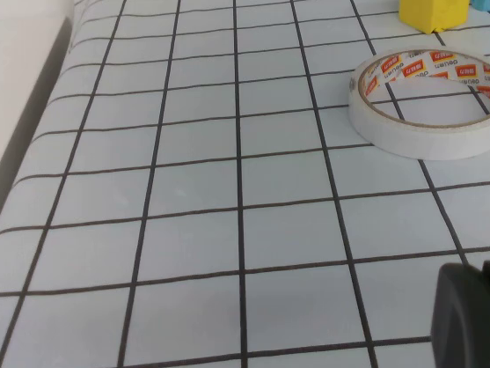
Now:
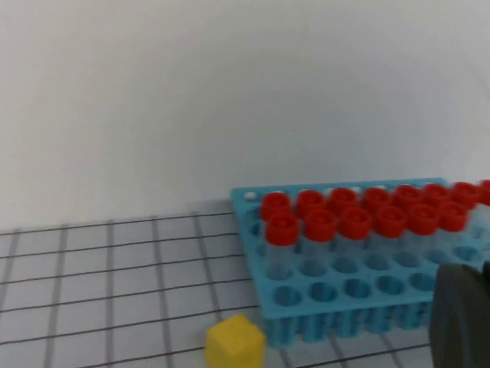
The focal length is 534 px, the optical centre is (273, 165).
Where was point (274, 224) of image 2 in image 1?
out of view
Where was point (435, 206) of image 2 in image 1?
out of view
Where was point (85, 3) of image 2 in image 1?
out of view
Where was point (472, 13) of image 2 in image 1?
out of view
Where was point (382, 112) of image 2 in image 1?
out of view
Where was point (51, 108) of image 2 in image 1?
out of view
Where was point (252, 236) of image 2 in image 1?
out of view
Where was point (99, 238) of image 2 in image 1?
out of view
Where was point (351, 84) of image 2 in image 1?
out of view
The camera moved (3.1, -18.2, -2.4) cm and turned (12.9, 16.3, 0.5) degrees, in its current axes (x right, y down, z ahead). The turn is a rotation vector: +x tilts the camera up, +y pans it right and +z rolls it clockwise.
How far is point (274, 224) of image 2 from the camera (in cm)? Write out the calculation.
Match in image 1: out of view, so can't triangulate
Depth by eye ≈ 46.7 cm
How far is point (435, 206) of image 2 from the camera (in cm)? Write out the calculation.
Match in image 1: out of view, so can't triangulate
Depth by eye ≈ 50.6 cm
